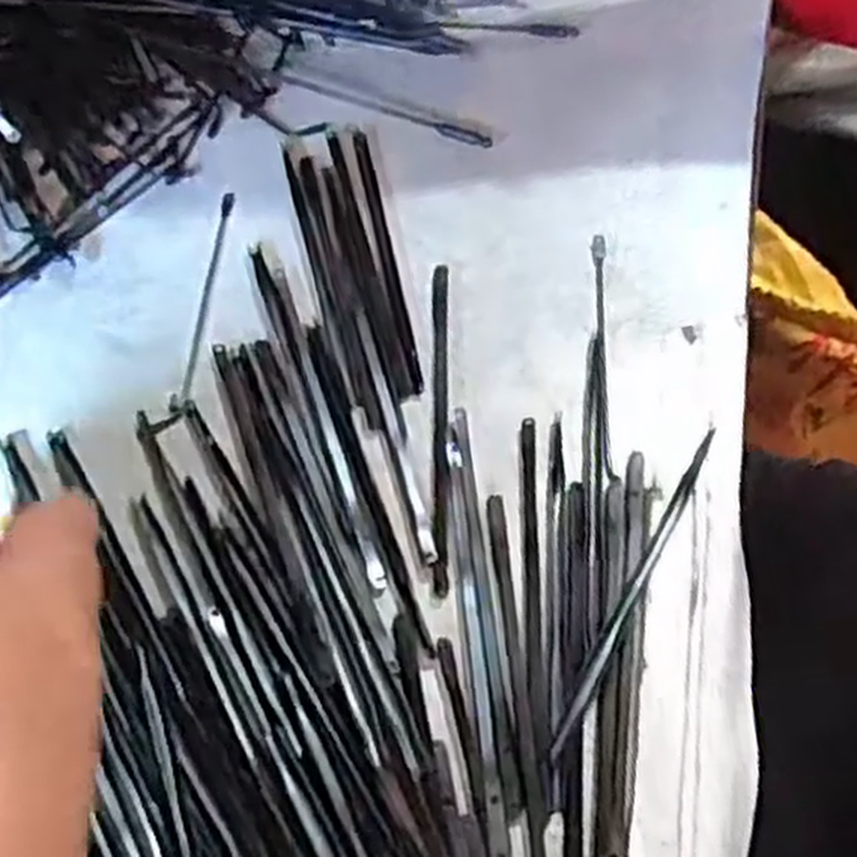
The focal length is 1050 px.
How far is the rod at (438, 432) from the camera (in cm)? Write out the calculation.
Edges: (440, 266), (438, 598)
Actual span: about 8.6 cm
Span in pixels = sqrt((440 - 438)^2 + (598 - 266)^2) = 332 px
Depth = focal length * actual span / span in pixels = 1050 * 8.6 / 332 = 27.2 cm
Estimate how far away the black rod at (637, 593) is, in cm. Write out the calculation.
Edges: (710, 429), (552, 763)
Actual span: about 8.6 cm
Span in pixels = sqrt((710 - 552)^2 + (763 - 429)^2) = 369 px
Depth = focal length * actual span / span in pixels = 1050 * 8.6 / 369 = 24.5 cm
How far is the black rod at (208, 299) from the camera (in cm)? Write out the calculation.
Edges: (231, 192), (181, 405)
Actual span: about 6.1 cm
Span in pixels = sqrt((231 - 181)^2 + (405 - 192)^2) = 219 px
Depth = focal length * actual span / span in pixels = 1050 * 6.1 / 219 = 29.2 cm
